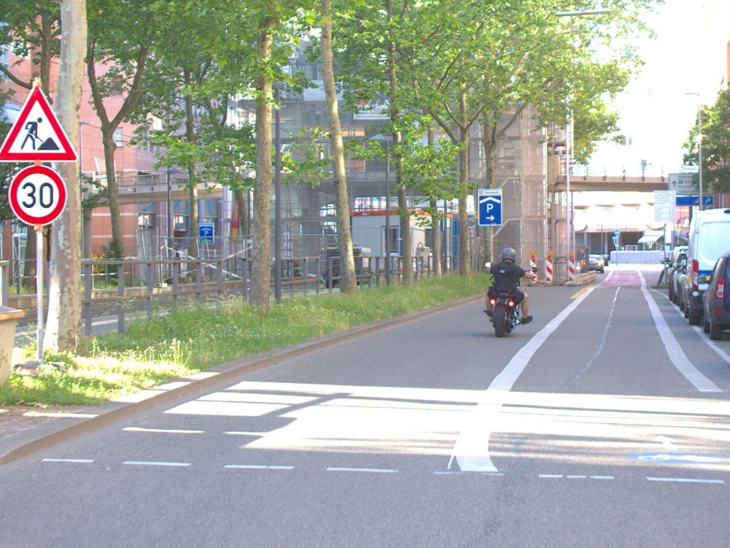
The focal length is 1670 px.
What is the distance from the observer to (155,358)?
797 inches

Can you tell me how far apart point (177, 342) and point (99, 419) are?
8512 millimetres

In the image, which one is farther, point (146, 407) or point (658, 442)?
point (146, 407)

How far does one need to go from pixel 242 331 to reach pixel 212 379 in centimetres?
598

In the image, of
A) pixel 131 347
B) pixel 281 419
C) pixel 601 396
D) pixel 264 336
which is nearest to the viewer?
pixel 281 419

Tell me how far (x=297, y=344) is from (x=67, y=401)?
9561mm

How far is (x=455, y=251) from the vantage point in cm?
6788

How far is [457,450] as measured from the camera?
12.9 meters

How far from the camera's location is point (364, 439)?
13.6 meters

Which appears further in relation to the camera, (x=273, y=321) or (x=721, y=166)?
(x=721, y=166)

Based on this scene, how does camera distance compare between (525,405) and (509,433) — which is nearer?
(509,433)

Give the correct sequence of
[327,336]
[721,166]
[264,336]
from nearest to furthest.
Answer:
[264,336], [327,336], [721,166]

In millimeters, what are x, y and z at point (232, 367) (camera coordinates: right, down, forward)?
(-1578, 1109, 19919)

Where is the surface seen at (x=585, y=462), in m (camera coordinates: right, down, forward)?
(1.62, 1.38, 12.28)

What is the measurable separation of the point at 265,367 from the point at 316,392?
8.26 ft

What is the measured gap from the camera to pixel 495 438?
13.8 metres

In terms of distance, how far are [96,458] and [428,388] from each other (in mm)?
7201

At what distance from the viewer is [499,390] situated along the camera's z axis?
1864 centimetres

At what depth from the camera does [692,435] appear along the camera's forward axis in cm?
1429

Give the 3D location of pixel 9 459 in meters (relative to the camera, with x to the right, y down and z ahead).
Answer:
(-2.47, 1.28, 11.64)

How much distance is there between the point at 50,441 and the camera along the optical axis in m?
12.5

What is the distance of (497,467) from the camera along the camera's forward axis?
11.9 m

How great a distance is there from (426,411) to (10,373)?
12.9 feet
